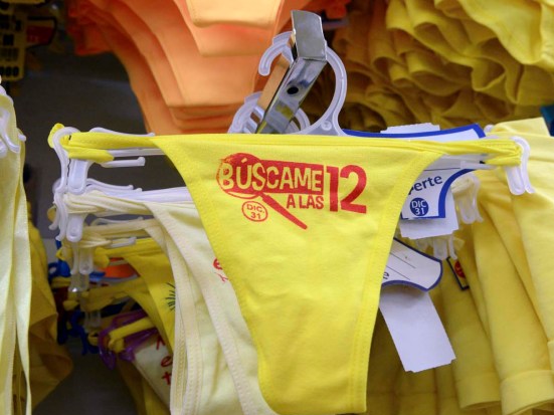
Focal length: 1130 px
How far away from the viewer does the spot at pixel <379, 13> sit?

32.8 inches

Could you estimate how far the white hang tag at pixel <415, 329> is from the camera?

26.5 inches

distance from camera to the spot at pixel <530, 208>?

27.2 inches

